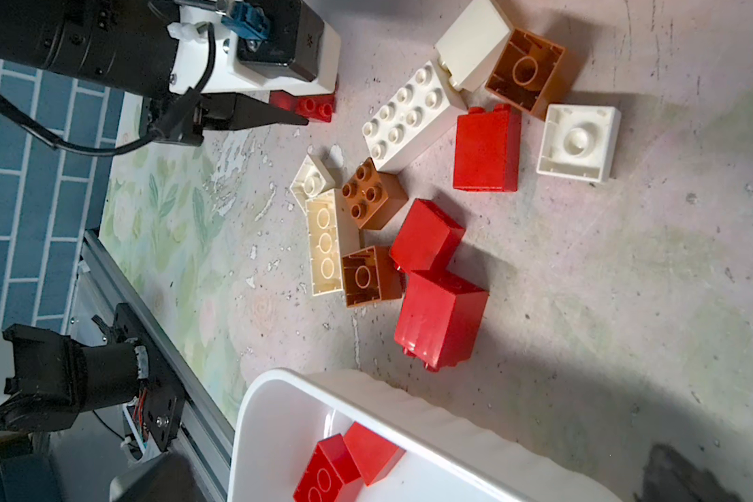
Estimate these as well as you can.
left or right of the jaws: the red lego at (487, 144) Right
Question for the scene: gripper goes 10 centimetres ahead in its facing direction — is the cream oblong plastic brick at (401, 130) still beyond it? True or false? True
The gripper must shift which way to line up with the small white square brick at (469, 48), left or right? Right
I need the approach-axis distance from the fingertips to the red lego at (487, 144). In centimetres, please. Approx. 16.9 centimetres
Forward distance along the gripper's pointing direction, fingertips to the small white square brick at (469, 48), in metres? Approx. 0.204 metres
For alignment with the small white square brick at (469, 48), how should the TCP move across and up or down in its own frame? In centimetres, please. 3.5 centimetres right; 4.6 centimetres up
